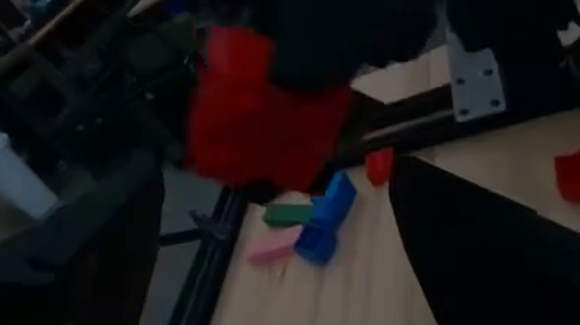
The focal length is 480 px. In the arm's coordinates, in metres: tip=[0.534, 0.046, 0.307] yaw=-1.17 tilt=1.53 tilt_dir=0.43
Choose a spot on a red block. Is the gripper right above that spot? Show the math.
Red block: at (250, 113)
Where the gripper would land: (290, 178)
Offset right in the image ≈ 0.001 m
Offset up in the image ≈ 0.002 m
Image right, in the arm's axes = (cos(yaw), sin(yaw)) = (cos(-1.17), sin(-1.17)) = (0.390, -0.921)
Image up, in the arm's axes = (-sin(yaw), cos(yaw)) = (0.921, 0.390)
Move = offset right * image right + offset up * image up = 0.001 * (0.390, -0.921) + 0.002 * (0.921, 0.390) = (0.002, 0.000) m
Goal = tip + move = (0.534, 0.046) + (0.002, 0.000) = (0.536, 0.046) m
Length of the move = sqrt(0.002^2 + 0.000^2) = 0.002 m
Lined up (within 0.02 m)? 0.002 < 0.02, so yes
